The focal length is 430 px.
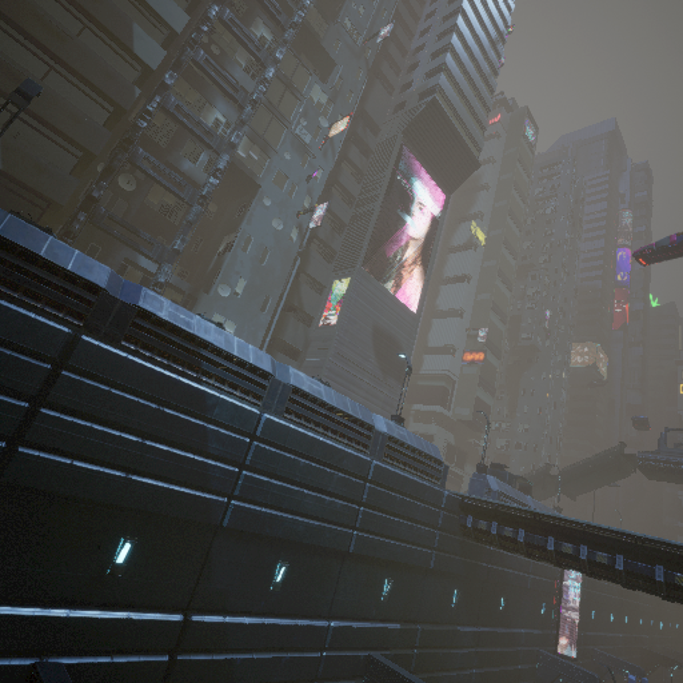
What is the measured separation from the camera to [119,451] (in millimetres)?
11387

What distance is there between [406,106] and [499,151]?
134 feet

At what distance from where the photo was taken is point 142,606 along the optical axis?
1207 centimetres

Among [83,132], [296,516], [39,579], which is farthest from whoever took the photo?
[83,132]

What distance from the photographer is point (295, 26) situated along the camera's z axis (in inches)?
1194

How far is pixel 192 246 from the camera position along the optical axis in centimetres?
3102

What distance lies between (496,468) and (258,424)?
25.1 metres

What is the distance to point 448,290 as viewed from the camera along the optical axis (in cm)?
6497

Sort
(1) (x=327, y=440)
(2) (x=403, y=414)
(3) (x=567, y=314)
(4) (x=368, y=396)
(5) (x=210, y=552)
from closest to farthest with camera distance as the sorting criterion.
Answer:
(5) (x=210, y=552) → (1) (x=327, y=440) → (4) (x=368, y=396) → (2) (x=403, y=414) → (3) (x=567, y=314)

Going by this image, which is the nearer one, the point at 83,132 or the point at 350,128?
the point at 83,132

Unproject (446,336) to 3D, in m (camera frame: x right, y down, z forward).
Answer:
(15.22, -0.77, 61.38)

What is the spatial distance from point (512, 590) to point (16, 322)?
2953 cm

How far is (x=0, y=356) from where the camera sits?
32.0ft

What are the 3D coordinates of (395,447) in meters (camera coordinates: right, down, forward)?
(2.53, 4.88, 19.94)

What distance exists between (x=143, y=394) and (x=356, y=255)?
83.5 feet

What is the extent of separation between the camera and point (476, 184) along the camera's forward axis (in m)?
71.2

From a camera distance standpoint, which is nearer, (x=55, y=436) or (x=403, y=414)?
(x=55, y=436)

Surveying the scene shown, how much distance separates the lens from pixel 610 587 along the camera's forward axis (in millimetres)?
40459

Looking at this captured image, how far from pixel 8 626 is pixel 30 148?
698 inches

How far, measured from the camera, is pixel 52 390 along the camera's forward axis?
10414mm

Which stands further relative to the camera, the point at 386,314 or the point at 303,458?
the point at 386,314

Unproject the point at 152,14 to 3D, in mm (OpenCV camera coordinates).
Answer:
(-9976, -17375, 22249)

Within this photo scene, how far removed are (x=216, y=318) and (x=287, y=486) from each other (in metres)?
15.2
